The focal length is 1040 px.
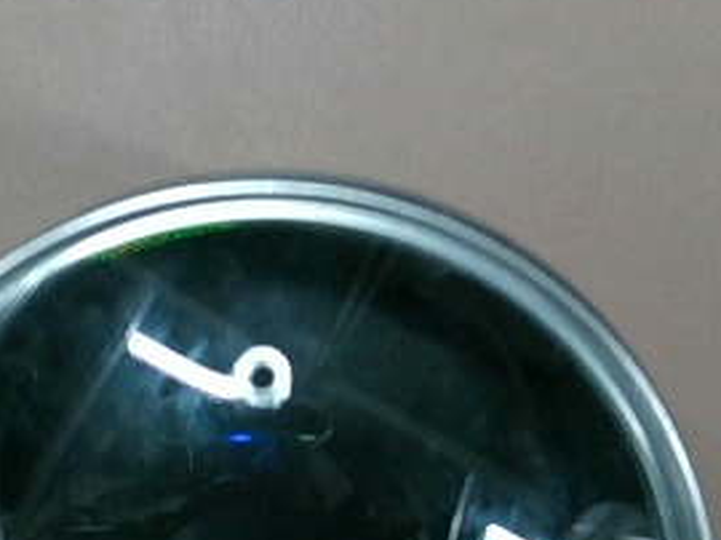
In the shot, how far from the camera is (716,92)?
0.917 feet

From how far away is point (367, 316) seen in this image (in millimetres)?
187

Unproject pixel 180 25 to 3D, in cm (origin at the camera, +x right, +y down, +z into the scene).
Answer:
(-4.7, -6.3, 26.4)

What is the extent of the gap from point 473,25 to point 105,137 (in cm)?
10.0

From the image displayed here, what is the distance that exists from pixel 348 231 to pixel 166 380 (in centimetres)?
4.3

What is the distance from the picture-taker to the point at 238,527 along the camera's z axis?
7.20 inches

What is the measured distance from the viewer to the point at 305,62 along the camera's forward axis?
0.881 feet

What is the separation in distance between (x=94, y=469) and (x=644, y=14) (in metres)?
0.18

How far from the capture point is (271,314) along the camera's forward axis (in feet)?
0.61

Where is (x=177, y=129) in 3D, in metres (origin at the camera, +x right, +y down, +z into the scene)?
(-0.048, -0.037, 0.267)

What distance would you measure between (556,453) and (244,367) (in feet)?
0.19

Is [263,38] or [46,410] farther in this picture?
[263,38]

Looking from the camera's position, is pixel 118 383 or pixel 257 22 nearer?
pixel 118 383

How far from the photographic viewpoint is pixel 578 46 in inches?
10.82

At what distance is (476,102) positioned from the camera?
0.27 metres

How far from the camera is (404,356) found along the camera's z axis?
7.44 inches

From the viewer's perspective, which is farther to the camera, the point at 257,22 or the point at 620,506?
the point at 257,22

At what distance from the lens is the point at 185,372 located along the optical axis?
0.612ft

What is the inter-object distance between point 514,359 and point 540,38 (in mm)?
116

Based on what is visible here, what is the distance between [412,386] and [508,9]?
0.12 meters

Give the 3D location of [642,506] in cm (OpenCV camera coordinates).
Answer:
(5.0, 4.2, 19.0)
